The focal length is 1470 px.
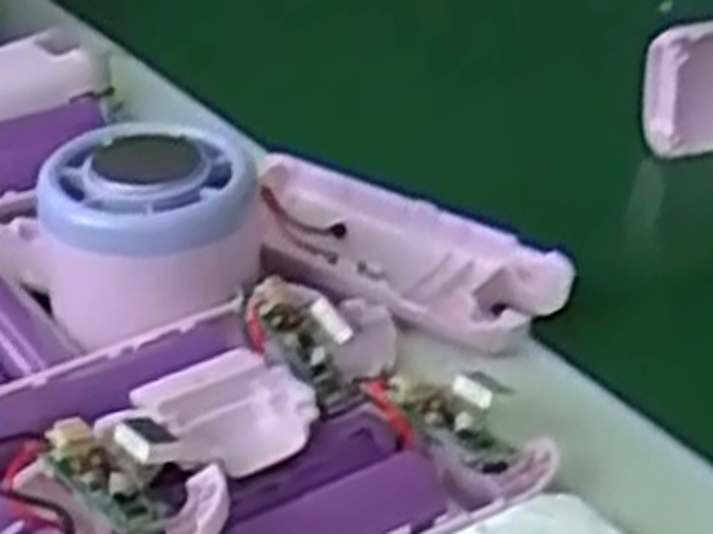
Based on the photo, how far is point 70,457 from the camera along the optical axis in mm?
300

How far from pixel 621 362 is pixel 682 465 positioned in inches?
7.09

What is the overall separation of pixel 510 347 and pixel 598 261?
0.413 feet

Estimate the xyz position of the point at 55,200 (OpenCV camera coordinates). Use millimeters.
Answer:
(-75, -16, 362)

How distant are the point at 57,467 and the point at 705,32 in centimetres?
26.3

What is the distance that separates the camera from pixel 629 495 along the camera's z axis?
348 mm

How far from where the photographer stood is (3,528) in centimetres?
28.7

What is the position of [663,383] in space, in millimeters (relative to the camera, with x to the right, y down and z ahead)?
(107, 41, 544)

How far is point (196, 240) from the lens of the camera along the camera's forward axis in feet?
1.18

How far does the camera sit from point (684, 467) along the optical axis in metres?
0.36

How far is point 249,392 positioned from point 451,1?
0.93 m

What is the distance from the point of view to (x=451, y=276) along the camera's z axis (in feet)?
1.37

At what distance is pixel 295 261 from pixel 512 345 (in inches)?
2.43

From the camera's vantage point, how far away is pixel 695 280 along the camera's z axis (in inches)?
20.62

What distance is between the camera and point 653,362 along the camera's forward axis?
538mm

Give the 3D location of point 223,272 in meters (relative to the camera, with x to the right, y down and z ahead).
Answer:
(-0.032, 0.001, 0.359)

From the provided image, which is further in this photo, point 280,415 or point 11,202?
point 11,202

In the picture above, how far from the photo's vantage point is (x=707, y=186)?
50.4 cm

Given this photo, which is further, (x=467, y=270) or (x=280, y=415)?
(x=467, y=270)
